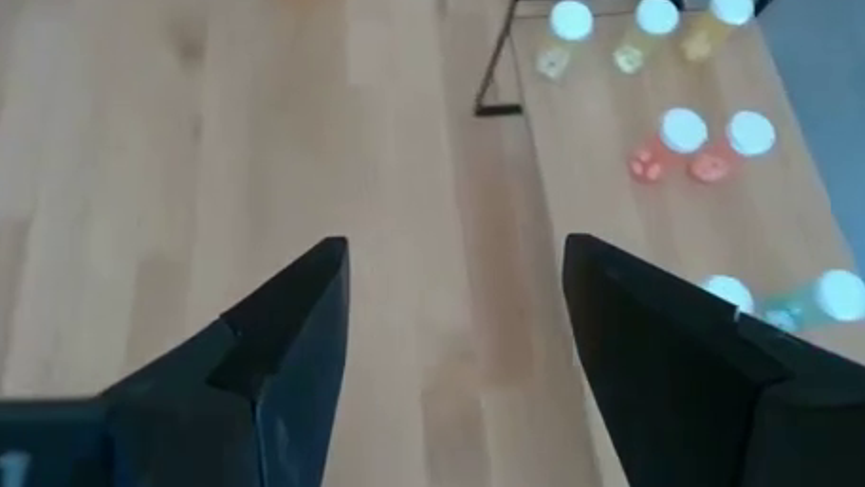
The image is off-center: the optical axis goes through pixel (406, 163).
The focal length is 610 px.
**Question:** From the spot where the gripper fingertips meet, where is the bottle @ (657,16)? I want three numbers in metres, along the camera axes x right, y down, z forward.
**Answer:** [0.157, -0.111, 0.289]

